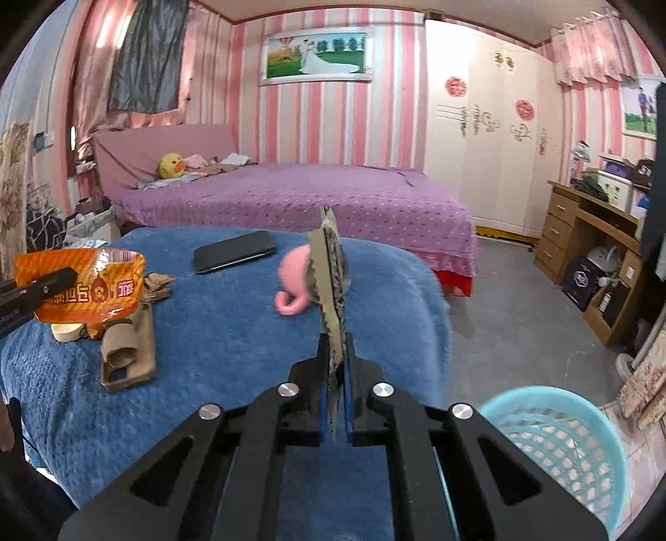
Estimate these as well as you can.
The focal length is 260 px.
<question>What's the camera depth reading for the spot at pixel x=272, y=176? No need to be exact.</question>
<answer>Approx. 163 centimetres</answer>
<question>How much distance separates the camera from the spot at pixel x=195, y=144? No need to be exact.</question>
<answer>Approx. 208 centimetres</answer>
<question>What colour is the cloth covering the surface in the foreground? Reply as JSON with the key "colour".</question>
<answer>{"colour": "blue"}</answer>
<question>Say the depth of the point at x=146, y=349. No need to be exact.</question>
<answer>Approx. 23 centimetres</answer>
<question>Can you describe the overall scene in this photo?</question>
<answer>This is a bedroom with striped wallpaper, a bed with a purple cover and a tall pale wardrobe. In front is a surface covered with a blue cloth, holding an orange packet, a dark flat object and a few other small items. Black gripper parts reach in from the bottom, and a wooden desk with drawers stands on the right.</answer>
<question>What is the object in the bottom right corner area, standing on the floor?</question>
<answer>A plastic basket</answer>
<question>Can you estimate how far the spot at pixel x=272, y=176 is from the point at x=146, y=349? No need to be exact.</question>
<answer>Approx. 160 centimetres</answer>
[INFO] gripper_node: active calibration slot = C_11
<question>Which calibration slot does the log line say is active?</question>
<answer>C_11</answer>
